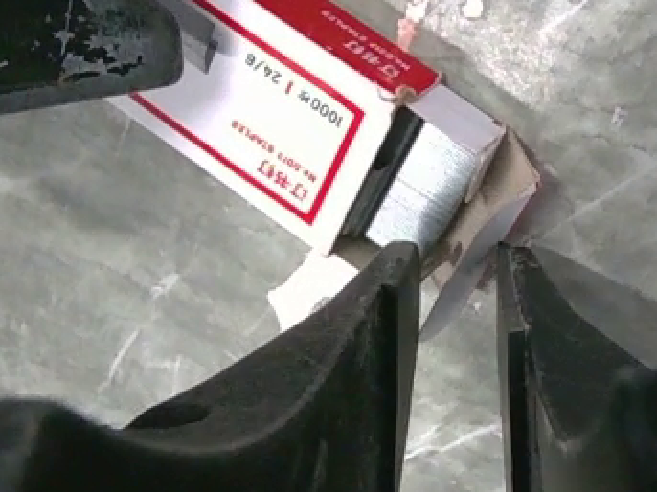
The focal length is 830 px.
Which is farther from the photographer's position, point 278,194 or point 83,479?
point 278,194

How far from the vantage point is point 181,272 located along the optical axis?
7.95 inches

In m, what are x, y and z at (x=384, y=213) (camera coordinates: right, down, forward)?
(0.010, -0.006, 0.151)

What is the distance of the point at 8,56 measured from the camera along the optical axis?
131 millimetres

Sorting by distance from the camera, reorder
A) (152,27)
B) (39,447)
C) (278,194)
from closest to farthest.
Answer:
(39,447) < (152,27) < (278,194)

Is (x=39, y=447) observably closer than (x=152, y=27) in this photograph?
Yes

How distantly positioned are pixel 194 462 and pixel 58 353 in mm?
199

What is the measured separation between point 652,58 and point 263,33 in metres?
0.065

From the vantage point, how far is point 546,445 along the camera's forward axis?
71 millimetres

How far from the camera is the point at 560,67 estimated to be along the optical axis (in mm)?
133

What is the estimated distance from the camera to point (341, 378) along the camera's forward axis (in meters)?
0.096

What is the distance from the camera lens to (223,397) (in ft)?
0.282

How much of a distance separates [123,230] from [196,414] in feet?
0.432

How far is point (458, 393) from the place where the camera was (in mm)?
176

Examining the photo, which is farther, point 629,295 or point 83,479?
point 629,295

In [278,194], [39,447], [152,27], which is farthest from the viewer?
[278,194]

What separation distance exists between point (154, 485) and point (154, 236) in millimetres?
155

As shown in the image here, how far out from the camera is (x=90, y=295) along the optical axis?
0.728 feet

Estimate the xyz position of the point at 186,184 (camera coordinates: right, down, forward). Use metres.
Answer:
(-0.030, -0.014, 0.189)

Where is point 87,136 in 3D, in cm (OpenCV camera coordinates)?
(-5.3, -2.5, 19.8)

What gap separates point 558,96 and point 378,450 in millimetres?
64

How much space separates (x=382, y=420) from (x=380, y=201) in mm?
39

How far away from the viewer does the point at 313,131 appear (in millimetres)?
147
